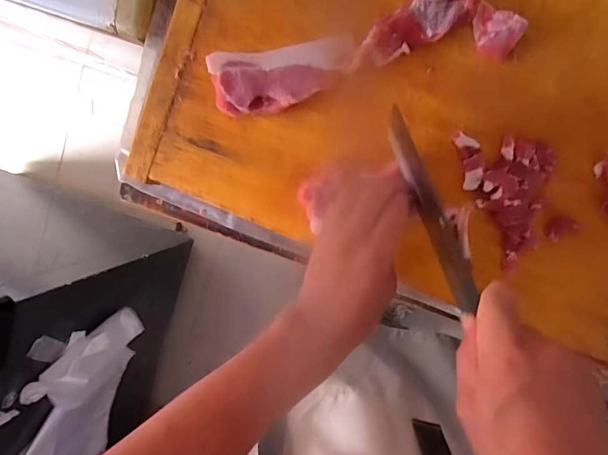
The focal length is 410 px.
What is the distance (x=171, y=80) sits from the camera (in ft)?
1.433

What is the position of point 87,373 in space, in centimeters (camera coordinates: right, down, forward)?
(-42.6, 28.8, 81.2)

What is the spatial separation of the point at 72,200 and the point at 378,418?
1.367m

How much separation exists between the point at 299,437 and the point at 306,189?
263 millimetres

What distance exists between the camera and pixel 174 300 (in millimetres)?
1317

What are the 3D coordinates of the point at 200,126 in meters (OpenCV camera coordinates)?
(-0.112, -0.109, 0.443)

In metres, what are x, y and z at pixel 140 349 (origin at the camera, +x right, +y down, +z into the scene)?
(-0.511, 0.380, 1.285)

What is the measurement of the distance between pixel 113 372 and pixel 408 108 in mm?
858

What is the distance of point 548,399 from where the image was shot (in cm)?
23.2

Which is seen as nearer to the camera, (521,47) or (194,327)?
(521,47)

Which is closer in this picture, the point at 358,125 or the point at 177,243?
the point at 358,125

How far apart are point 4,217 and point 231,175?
4.758 ft

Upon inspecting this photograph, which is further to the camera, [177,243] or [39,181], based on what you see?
[39,181]

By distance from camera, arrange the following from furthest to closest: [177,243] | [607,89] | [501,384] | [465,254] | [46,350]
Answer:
1. [177,243]
2. [46,350]
3. [607,89]
4. [465,254]
5. [501,384]

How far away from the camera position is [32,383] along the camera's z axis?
72.9 cm

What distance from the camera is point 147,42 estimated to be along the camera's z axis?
463 mm

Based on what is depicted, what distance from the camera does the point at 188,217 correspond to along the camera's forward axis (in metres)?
0.493

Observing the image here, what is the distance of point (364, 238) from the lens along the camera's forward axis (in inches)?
13.18

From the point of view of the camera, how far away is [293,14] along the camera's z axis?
0.414 metres

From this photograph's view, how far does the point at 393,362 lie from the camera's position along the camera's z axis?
59.5cm

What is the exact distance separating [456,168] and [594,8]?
18.2cm

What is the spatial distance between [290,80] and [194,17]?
0.133 meters

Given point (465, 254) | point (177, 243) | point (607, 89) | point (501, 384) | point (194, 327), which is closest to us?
point (501, 384)
